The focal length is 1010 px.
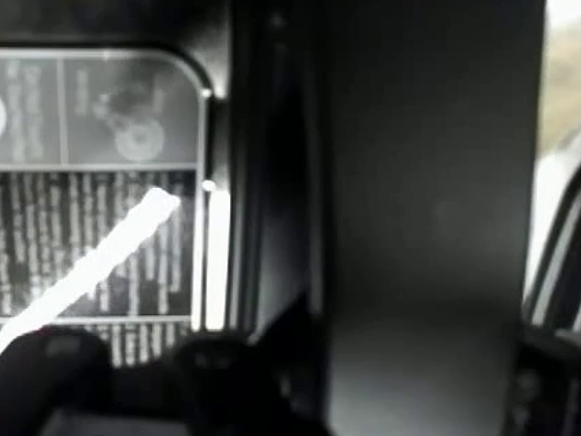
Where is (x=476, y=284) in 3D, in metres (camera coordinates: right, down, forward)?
(0.025, 0.009, 0.139)

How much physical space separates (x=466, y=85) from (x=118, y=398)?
0.205 feet

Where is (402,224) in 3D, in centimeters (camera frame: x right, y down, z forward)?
(1.5, 0.1, 13.8)

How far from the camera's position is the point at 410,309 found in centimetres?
13.8

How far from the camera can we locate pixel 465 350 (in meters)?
0.138

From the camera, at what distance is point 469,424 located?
0.137 m

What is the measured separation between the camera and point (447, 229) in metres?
0.138

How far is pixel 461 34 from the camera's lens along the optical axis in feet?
0.452

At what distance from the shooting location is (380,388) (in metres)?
0.137

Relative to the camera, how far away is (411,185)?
5.42 inches

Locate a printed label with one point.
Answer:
(47, 188)

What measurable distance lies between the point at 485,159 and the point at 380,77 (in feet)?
0.059

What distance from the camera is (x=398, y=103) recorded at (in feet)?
0.451

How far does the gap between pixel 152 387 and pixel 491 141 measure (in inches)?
2.23

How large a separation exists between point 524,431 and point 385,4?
58mm
